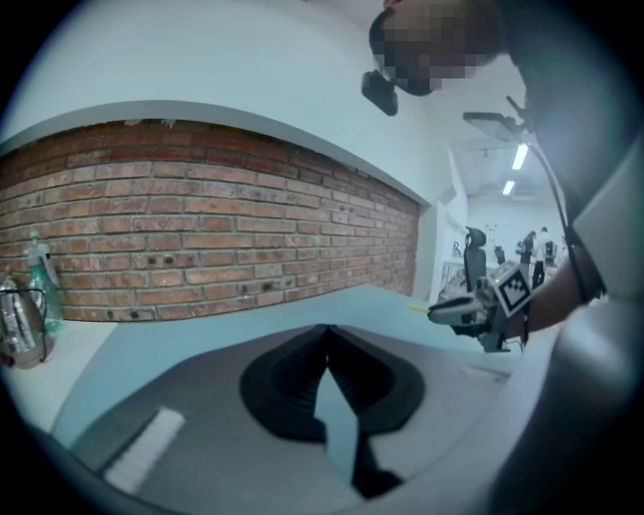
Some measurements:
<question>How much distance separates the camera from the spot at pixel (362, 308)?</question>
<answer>59.9 centimeters</answer>
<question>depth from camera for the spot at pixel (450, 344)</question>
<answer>33.3 centimeters</answer>
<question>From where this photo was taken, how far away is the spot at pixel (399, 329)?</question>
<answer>44.3 centimeters</answer>
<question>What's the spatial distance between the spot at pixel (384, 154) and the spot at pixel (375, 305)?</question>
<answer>77.1 centimeters</answer>
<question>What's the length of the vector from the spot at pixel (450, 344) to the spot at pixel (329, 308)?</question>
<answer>43.9 centimeters</answer>
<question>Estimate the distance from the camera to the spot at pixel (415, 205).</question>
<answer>131.4 centimeters</answer>
